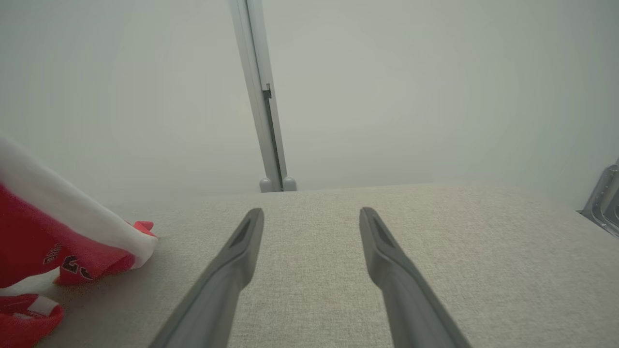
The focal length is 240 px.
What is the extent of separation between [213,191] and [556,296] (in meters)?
0.784

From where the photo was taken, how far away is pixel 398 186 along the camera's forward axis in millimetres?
394

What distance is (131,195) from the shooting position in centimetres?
79.0

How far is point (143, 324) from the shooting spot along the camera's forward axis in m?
0.199

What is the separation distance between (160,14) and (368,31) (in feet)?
1.556

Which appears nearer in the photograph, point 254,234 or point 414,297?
point 414,297

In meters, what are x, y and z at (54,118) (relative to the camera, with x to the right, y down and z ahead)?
(-0.739, -0.222, 0.661)

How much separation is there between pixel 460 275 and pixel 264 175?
0.603 m

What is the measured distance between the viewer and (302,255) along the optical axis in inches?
10.08

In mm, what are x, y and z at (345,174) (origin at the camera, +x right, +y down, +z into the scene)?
(110, -60, 717)

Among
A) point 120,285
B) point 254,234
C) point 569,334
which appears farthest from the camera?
point 120,285

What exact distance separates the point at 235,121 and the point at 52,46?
1.606 ft

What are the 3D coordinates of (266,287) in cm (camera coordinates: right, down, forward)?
(-3.9, 8.7, 22.2)

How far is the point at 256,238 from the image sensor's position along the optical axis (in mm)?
92

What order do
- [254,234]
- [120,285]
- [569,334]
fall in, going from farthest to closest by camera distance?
[120,285]
[569,334]
[254,234]

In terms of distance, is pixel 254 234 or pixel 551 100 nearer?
pixel 254 234

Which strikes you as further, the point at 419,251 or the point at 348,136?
the point at 348,136

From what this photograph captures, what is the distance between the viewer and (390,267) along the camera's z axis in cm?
7.9

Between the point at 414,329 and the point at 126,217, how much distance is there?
44.9cm

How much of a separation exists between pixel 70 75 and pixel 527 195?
103.7 centimetres

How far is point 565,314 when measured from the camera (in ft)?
0.588

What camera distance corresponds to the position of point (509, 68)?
542mm

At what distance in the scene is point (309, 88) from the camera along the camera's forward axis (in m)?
0.597
